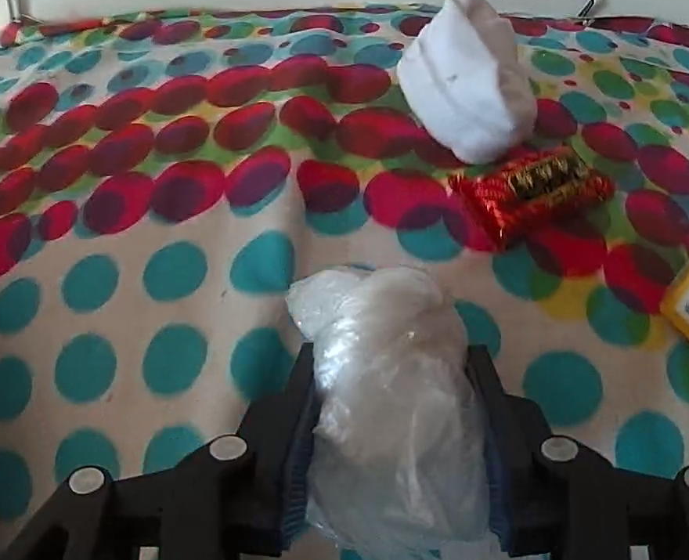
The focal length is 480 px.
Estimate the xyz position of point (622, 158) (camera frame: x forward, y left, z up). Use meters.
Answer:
(0.174, -0.117, 0.049)

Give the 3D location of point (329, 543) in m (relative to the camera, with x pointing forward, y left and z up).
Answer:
(0.109, 0.005, -0.067)

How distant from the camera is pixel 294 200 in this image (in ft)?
0.530

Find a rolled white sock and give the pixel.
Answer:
[468,91]

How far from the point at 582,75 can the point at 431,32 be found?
10.5cm

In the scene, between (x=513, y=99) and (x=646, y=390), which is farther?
(x=513, y=99)

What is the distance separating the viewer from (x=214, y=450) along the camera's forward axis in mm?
79

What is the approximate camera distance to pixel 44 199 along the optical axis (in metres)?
0.180

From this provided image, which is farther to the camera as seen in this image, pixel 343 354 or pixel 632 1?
pixel 632 1

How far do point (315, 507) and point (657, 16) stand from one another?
32.3 cm

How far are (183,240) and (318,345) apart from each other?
84 millimetres

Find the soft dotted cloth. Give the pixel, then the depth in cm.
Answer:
(127, 314), 14.8 cm

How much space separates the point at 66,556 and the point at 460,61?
16.4cm

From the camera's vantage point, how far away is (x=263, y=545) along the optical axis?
0.222 ft

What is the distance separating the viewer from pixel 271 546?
6.7cm

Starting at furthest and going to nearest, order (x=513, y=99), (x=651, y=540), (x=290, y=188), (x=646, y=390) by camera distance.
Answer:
(x=290, y=188), (x=513, y=99), (x=646, y=390), (x=651, y=540)

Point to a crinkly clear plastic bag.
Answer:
(392, 384)

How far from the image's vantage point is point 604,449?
11.5cm

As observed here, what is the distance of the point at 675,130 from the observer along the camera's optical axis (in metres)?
0.183

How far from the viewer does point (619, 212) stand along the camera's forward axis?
159mm

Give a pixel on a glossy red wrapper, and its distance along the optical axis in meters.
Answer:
(530,193), 0.144 meters
